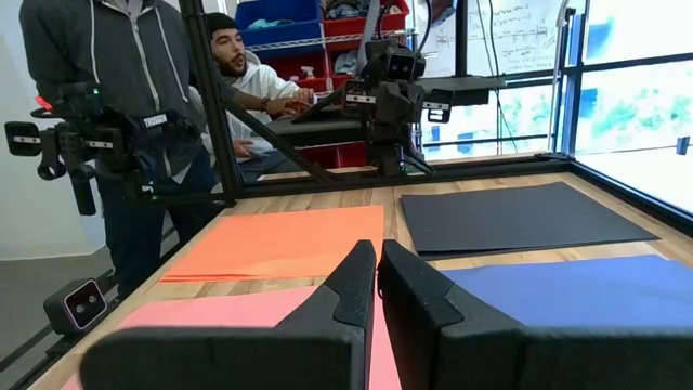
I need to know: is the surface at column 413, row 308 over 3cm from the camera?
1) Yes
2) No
1

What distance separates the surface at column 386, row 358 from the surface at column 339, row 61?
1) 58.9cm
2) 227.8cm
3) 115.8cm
2

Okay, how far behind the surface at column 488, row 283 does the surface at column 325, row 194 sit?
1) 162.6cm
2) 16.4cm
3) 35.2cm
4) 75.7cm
3

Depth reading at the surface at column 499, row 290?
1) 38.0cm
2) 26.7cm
1

